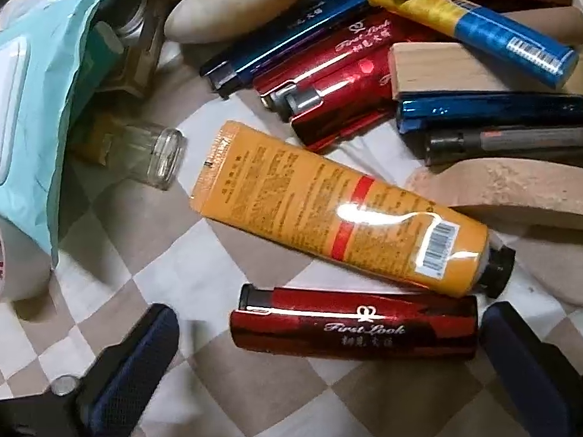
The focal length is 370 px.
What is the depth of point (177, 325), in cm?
10.7
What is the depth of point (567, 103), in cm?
10.4
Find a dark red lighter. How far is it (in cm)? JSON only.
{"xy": [293, 321], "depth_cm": 11.0}
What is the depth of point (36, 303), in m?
0.13
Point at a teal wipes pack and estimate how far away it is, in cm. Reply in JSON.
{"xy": [32, 75], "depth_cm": 9.8}
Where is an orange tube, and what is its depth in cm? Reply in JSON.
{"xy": [260, 185], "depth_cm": 12.2}
